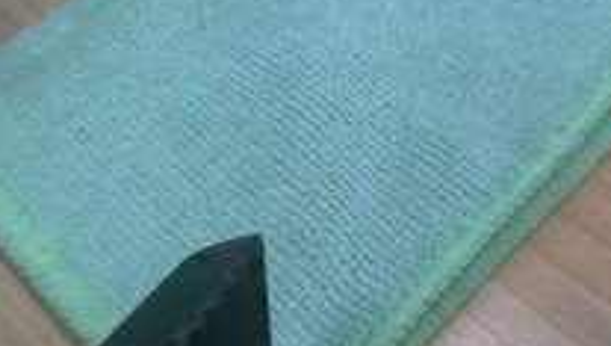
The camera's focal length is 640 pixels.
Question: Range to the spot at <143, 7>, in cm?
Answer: Maybe 17.9 centimeters.

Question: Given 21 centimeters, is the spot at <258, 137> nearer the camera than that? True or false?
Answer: True.

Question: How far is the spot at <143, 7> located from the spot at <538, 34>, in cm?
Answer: Straight line: 10.0 centimeters.

